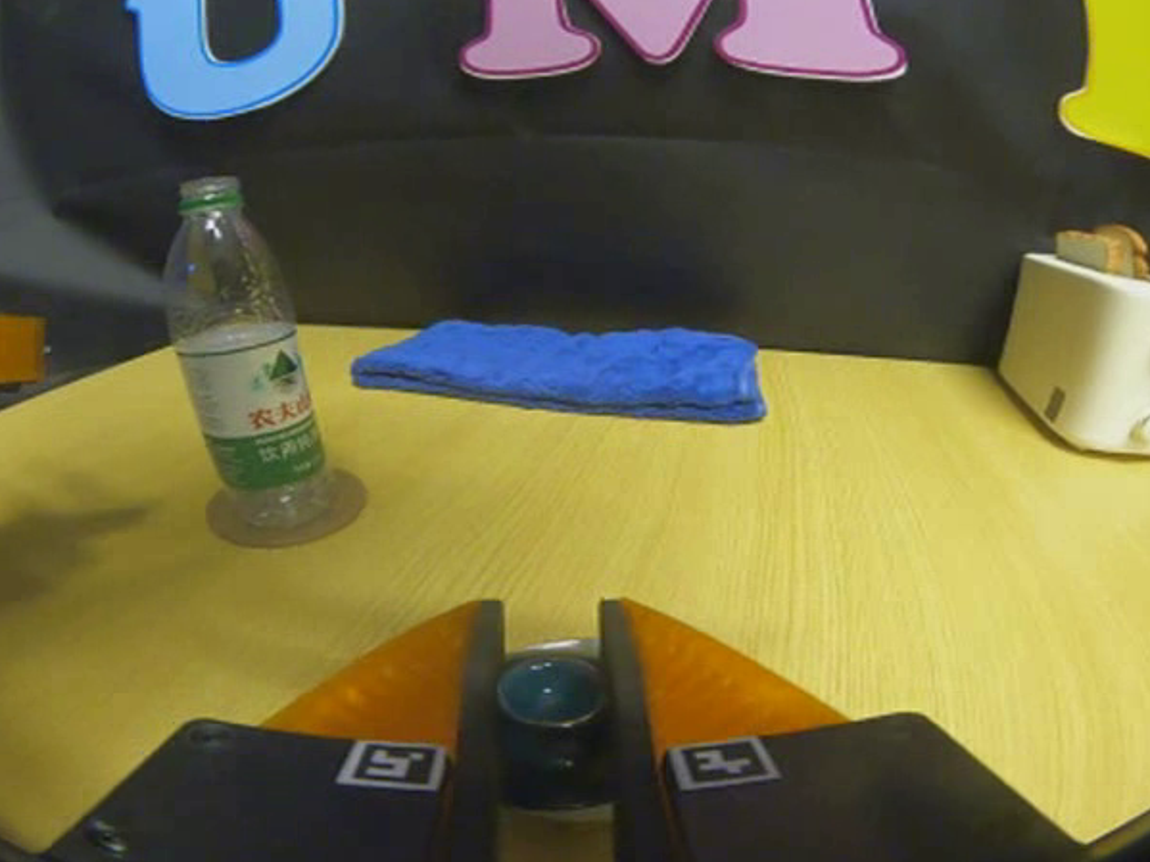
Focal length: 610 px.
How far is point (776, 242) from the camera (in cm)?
53.8
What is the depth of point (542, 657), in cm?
11.8
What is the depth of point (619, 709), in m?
0.091
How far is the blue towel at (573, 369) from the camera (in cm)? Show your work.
Actual size ≈ 36.5 cm
Edges: (358, 358), (759, 379)
Apparent size = √((759 − 358)² + (379 − 358)²) = 402 px
Distance from the camera = focal length × actual size / apparent size = 610 × 36.5 / 402 = 55.4 cm
